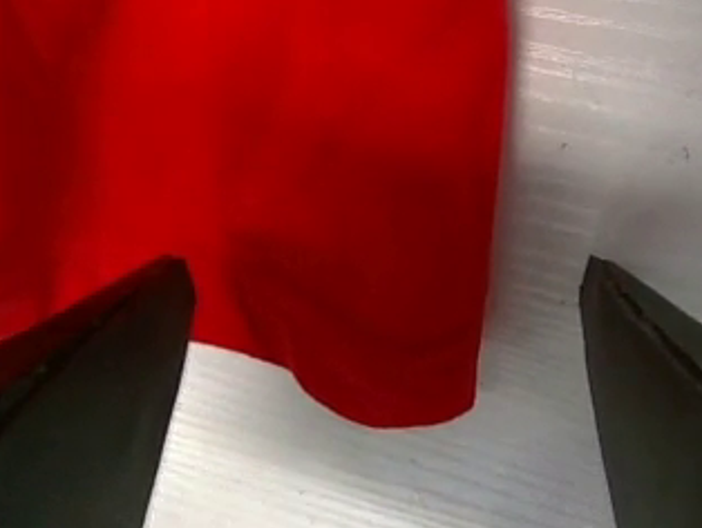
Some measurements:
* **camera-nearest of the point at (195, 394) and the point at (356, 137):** point at (356, 137)
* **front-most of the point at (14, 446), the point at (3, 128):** point at (14, 446)
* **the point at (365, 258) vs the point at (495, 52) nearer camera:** point at (495, 52)
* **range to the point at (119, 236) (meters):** 0.182
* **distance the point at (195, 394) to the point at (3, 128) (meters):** 0.069
